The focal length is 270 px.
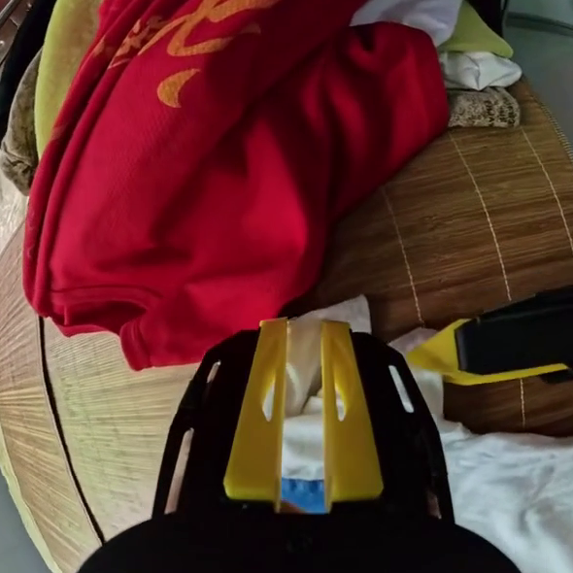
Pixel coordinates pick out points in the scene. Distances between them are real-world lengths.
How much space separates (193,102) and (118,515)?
2.200 ft

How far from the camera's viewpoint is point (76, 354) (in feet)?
1.362

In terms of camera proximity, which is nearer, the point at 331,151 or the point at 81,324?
the point at 331,151

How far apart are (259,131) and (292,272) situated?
0.365 feet

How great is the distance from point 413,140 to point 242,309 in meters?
0.216

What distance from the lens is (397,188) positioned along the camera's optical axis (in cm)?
23.8

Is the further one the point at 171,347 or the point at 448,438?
the point at 171,347

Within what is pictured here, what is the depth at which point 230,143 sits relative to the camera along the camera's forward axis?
0.634ft

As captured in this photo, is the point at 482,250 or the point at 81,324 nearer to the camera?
the point at 482,250

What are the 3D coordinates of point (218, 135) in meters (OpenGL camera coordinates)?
(-0.048, 0.105, -0.174)

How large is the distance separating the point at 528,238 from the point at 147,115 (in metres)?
0.310

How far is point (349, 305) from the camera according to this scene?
0.234 m

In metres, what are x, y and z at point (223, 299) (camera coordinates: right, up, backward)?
(-0.053, -0.010, -0.227)

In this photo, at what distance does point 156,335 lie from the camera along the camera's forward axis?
22.6 cm

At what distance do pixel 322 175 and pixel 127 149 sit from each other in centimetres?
14.4

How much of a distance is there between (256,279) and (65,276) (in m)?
0.192

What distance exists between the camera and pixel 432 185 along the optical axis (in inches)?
8.88

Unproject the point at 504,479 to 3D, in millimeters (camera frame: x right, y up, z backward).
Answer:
(208, -174, -162)

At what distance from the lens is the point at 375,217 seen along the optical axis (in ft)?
0.799

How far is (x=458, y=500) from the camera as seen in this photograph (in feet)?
0.587

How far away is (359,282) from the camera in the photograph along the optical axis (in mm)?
245
